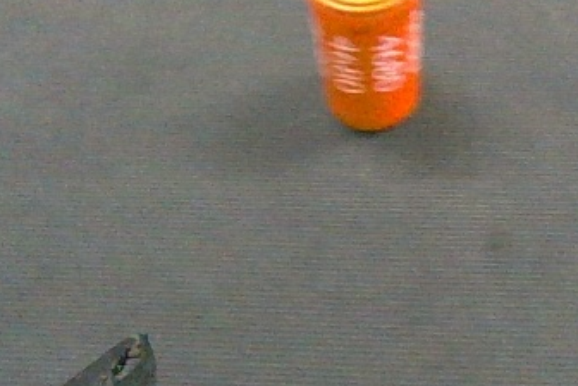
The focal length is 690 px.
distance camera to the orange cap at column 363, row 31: 10 inches
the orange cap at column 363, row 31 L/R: left
